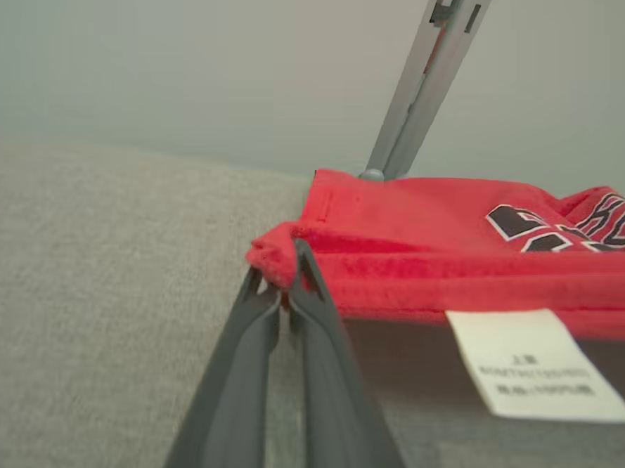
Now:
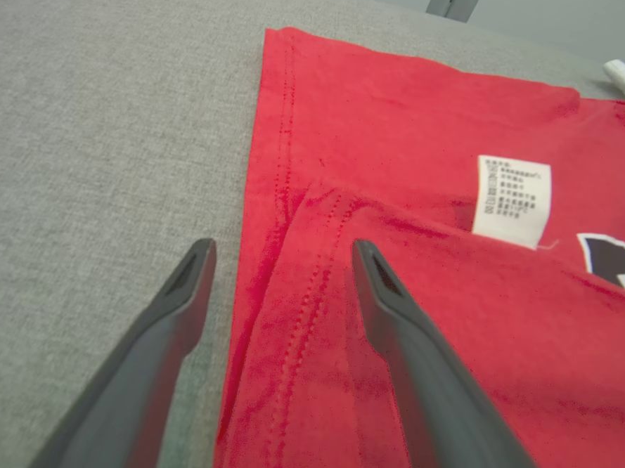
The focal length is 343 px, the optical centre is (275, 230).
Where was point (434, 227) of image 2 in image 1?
moved
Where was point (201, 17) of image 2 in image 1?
[66, 326]
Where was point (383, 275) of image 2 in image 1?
on the gripper
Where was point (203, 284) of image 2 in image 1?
moved
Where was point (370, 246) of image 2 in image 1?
moved
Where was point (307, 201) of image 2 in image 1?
moved
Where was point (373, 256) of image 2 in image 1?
moved
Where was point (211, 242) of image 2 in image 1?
moved
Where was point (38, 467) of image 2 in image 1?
on the gripper
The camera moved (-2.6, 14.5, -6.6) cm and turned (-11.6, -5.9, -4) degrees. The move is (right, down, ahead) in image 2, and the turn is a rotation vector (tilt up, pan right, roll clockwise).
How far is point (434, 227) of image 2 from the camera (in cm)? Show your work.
Same point in image 1: it moved, so can't triangulate
Depth by eye ≈ 13.0 cm
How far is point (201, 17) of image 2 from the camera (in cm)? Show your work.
Same point in image 1: (66, 326)
Lens distortion: small
Corrected for the turn = (66, 326) rotated by (11.6, 5.9, 4) degrees = (114, 239)
Shift in y = 239 − 17 = 222 px
Pixels from centre = 239 − 230 = 9 px
Depth = (focal length × move down − pixels from centre × move ahead) ÷ shift = (343 × 14.5 − 9 × (-6.6)) ÷ 222 = (4973.5 − (-59.4)) ÷ 222 = 5032.9 ÷ 222 = 22.7 cm
